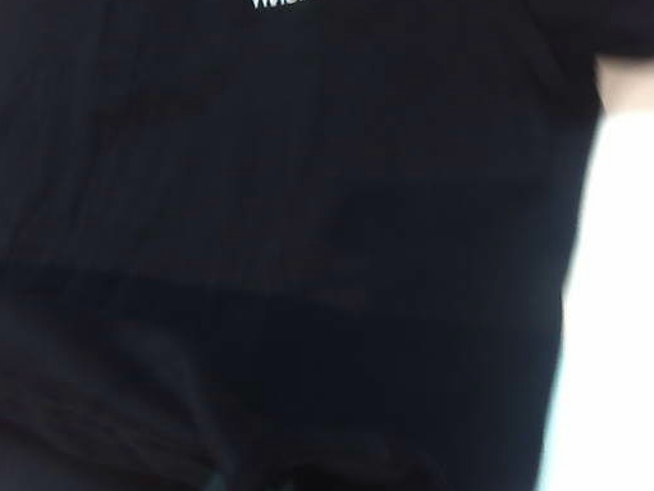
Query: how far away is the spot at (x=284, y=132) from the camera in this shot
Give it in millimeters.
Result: 266mm
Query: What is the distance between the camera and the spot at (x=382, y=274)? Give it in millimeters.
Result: 224mm
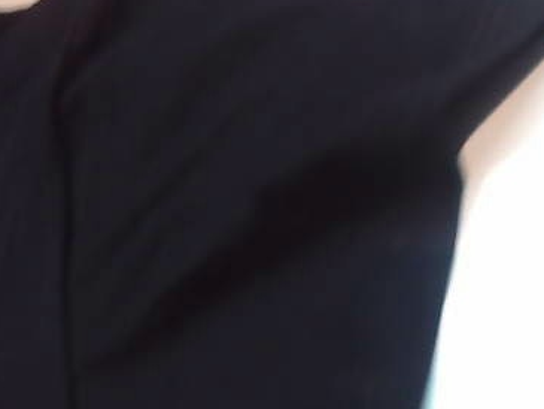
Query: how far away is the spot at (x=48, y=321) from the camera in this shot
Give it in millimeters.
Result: 236mm
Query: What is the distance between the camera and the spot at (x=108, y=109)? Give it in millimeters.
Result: 255mm
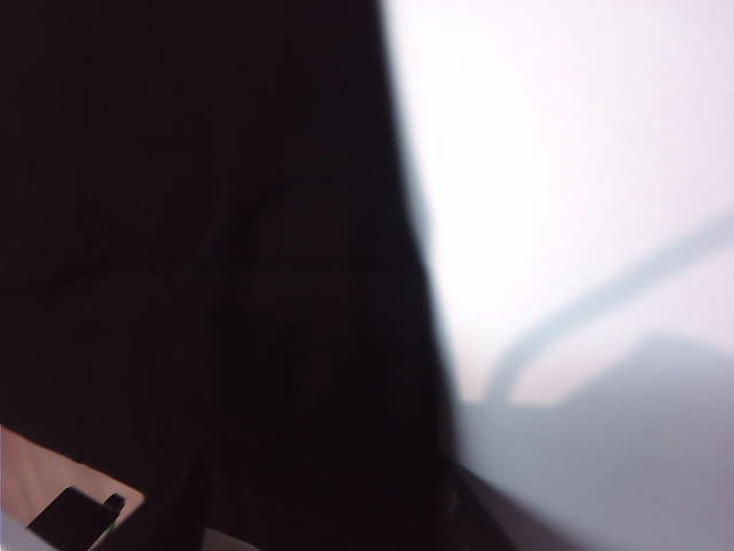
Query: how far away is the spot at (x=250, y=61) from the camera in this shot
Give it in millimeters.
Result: 104mm
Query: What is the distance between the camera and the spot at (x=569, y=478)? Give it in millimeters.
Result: 89mm
